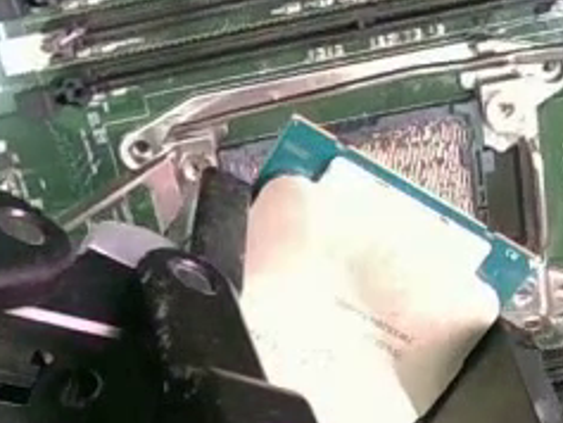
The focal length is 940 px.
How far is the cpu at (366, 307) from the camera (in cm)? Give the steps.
Actual span ~ 4.3 cm
Endpoints: (249, 209), (451, 379)
Span in the image = sqrt((451 - 249)**2 + (379 - 209)**2) = 264 px
Depth = focal length * actual span / span in the image = 940 * 4.3 / 264 = 15.3 cm
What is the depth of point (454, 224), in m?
0.14
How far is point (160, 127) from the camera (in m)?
0.22
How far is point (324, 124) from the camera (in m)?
0.21
